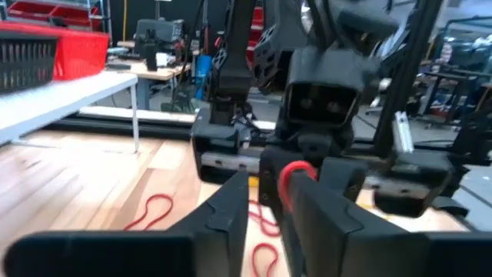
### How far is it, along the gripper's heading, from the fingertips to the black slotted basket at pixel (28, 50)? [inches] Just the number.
6.4

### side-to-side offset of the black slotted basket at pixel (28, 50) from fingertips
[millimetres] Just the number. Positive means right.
-228

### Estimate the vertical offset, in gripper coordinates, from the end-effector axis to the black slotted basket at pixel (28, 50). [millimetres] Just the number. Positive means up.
56

